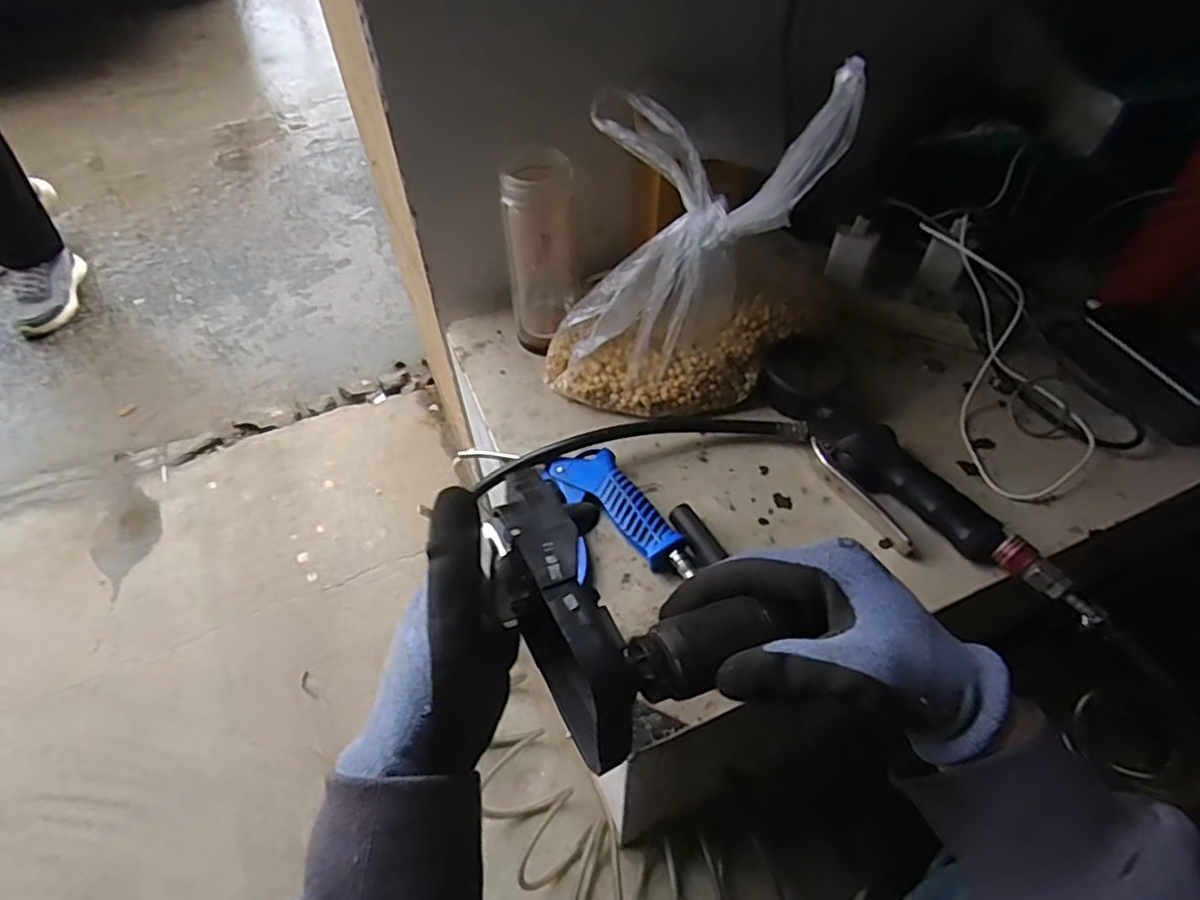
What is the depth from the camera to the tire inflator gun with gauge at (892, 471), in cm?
52.2
